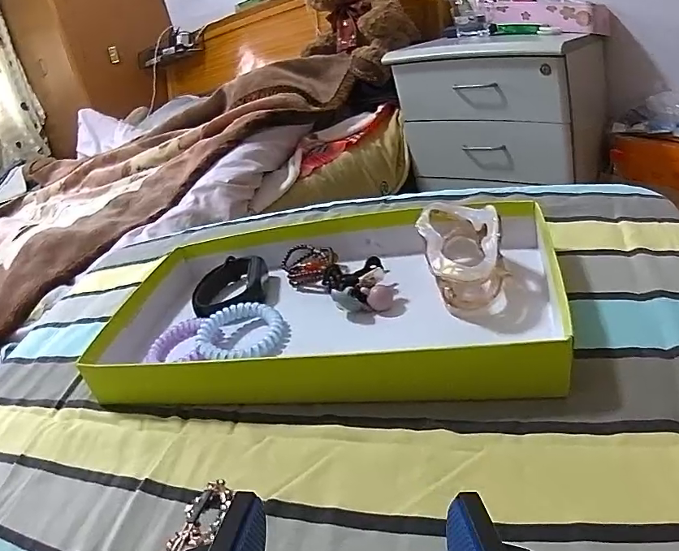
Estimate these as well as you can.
Q1. If you measured straight from pixel (593,42) to pixel (211,307) with a ruler, what would you get (inches)? No need to be exact.
A1. 45

Q2. Pixel (87,431) is how far from the camera (inches)? No need to be exact.
A2. 11

Q3. Find the distance between pixel (194,467) and the camera. Give it in inches. No need to be exact.
A3. 9

Q4. Determine whether pixel (282,49) is located at a distance greater than 90 inches from the camera.
A4. No

